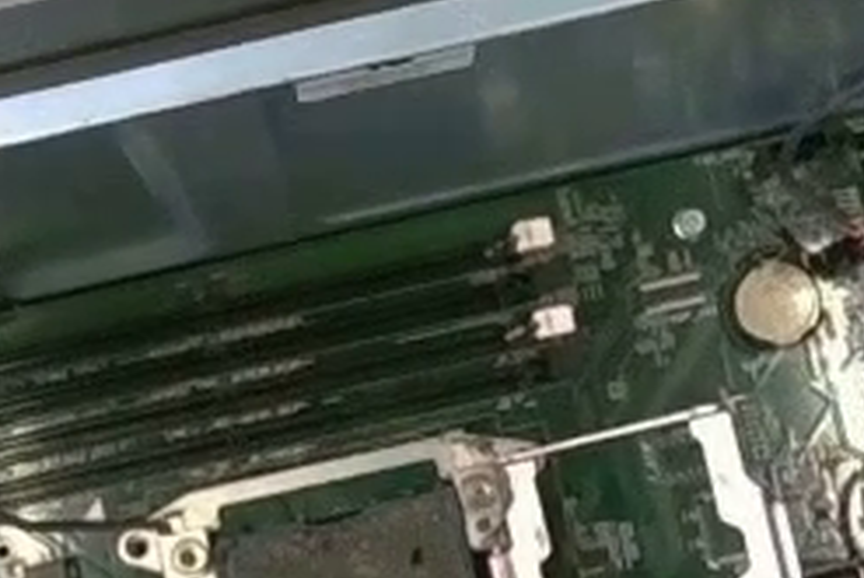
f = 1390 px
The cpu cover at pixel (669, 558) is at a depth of 32.8 cm.
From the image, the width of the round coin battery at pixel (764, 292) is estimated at 2.0 cm.
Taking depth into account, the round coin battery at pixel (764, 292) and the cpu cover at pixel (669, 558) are 6.6 cm apart.
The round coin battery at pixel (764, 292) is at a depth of 32.7 cm.
